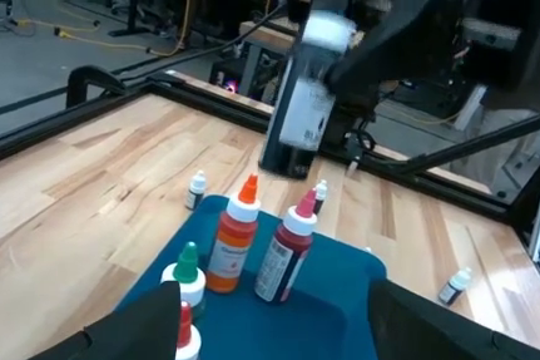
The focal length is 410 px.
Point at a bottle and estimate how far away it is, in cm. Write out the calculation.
Position in the image: (286, 252)
Edge pixels: (272, 237), (306, 253)
Apparent size = √((306 - 272)² + (253 - 237)²) = 38 px
Actual size ≈ 3.4 cm
Distance from the camera = focal length · actual size / apparent size = 410 · 3.4 / 38 = 36.7 cm
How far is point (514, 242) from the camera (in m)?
0.678
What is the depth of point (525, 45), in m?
0.216
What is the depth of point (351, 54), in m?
0.232
